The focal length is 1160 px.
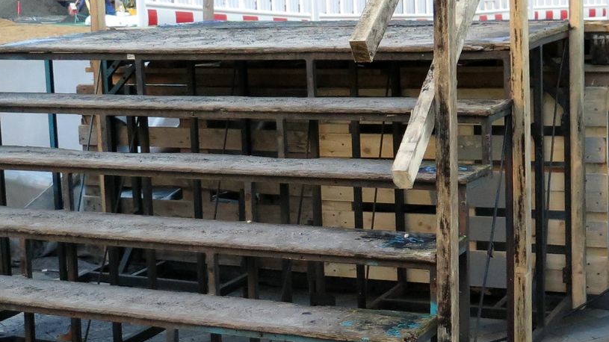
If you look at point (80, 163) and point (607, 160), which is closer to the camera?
point (80, 163)

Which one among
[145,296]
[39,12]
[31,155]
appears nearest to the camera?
[145,296]

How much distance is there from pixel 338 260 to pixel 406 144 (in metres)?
0.54

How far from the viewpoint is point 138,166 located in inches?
180

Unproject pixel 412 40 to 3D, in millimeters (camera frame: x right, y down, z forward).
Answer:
(455, -553, 4941)

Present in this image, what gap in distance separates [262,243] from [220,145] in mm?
2597

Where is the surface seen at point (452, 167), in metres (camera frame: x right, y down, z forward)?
(0.48, -0.01, 3.80)

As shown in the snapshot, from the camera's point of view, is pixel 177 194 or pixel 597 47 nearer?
pixel 597 47

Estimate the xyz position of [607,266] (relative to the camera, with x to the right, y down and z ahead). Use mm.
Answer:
(1427, 452, 5559)

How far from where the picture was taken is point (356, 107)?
4566 millimetres

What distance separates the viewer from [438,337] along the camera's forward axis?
3.77 m

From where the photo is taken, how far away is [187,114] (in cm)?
489

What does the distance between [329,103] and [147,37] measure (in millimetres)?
1621

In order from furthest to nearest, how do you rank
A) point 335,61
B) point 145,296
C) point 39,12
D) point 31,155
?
point 39,12, point 335,61, point 31,155, point 145,296

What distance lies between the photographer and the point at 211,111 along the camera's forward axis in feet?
15.6

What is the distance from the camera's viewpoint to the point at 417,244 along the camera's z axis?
3872 millimetres

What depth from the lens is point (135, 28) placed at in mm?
6763

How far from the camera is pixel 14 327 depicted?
5648mm

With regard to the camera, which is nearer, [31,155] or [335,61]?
[31,155]

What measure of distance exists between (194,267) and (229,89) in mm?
1004

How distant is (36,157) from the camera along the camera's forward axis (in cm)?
482

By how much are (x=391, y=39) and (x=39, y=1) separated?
101ft

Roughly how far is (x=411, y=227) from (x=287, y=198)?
2.44 ft
